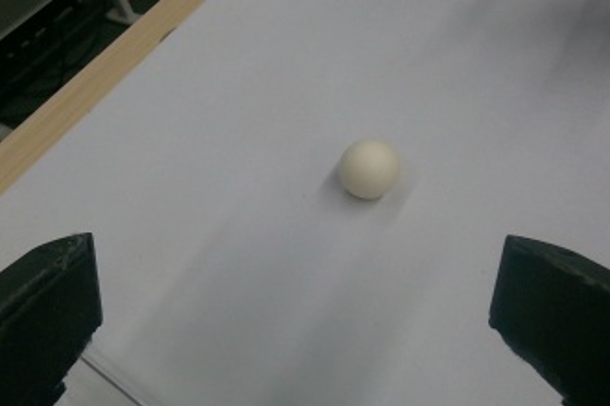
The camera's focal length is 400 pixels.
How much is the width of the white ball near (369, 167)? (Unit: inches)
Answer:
1.5 inches
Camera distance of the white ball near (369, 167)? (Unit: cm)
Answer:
25.8 centimetres
